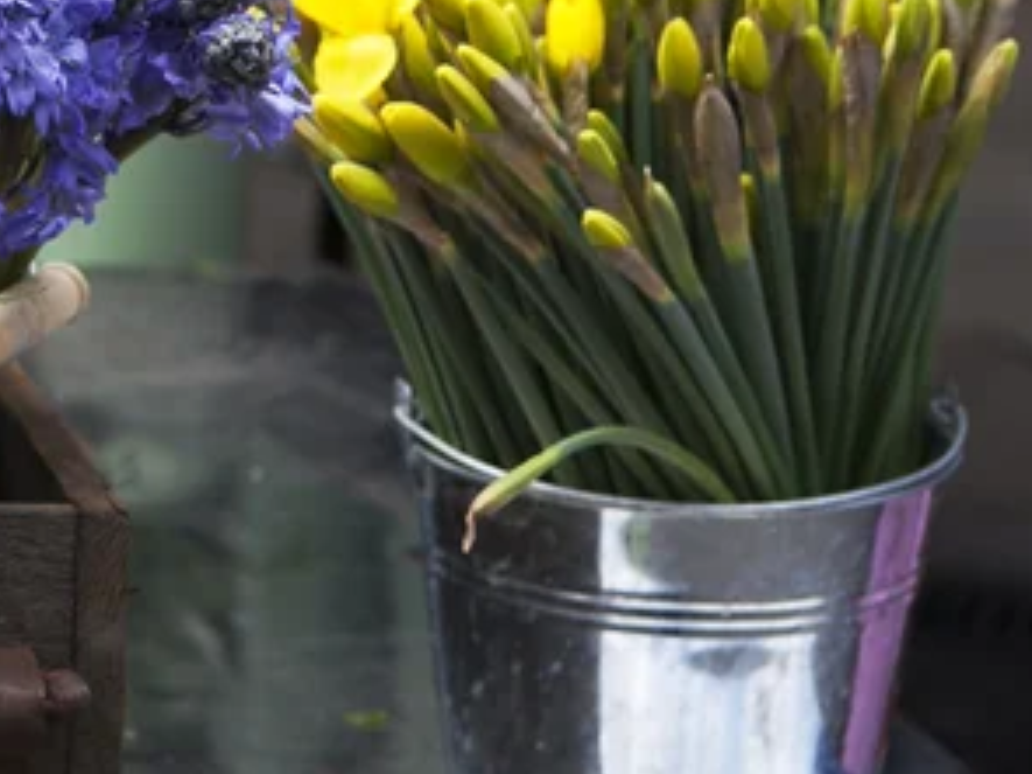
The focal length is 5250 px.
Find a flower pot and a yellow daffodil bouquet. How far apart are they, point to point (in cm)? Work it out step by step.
Flower pot: pixel (669, 695), depth ≈ 167.6 cm
Yellow daffodil bouquet: pixel (673, 110), depth ≈ 165.6 cm
Offset in the image plane ≈ 18.6 cm
Depth offset = 167.6 − 165.6 = 2.0 cm
Total distance = √(offset in the image plane² + depth offset²) = √(18.6² + 2.0²) = 18.7 cm
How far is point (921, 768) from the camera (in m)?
1.933
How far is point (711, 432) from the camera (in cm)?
167.6
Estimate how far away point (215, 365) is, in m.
2.450
